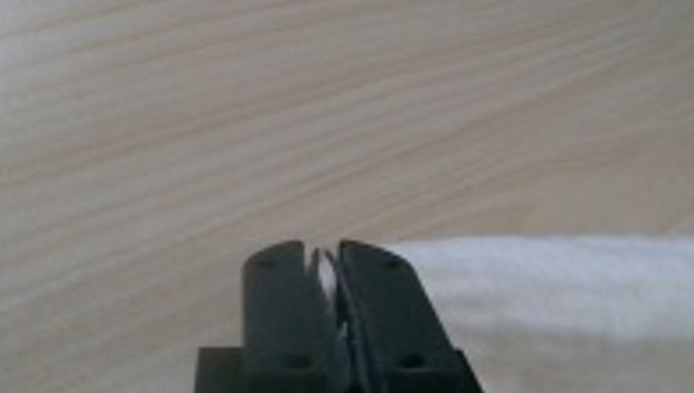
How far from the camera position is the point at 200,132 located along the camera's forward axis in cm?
19.8

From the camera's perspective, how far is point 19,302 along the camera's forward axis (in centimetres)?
14.5

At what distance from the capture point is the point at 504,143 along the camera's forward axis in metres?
0.248

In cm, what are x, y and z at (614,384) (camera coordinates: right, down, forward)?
(6.5, 4.7, 19.5)

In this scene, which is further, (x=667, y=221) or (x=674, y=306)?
(x=667, y=221)

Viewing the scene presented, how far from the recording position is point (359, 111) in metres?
0.230

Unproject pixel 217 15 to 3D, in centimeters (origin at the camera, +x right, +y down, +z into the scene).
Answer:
(-4.0, -5.4, 23.5)

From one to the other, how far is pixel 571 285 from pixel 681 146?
0.342 ft

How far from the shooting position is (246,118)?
8.22 inches

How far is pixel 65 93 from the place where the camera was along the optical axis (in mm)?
188

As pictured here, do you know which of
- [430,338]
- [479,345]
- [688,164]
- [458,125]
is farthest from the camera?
[688,164]

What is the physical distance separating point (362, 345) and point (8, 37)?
0.498ft

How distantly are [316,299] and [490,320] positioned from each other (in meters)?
0.108

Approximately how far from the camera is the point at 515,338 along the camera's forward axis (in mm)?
193

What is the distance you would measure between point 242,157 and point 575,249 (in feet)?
0.312

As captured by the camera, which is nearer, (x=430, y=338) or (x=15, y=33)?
(x=430, y=338)

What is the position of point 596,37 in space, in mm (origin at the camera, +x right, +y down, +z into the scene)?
(95, -61, 320)

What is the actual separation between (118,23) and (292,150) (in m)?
0.062

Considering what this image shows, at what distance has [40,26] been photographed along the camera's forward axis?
0.660 feet

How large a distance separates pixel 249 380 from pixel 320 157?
13.6 centimetres

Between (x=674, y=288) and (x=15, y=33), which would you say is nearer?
(x=15, y=33)

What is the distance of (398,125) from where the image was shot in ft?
0.762

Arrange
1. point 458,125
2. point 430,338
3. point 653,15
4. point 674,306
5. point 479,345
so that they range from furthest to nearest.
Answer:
point 653,15 > point 458,125 > point 674,306 > point 479,345 > point 430,338
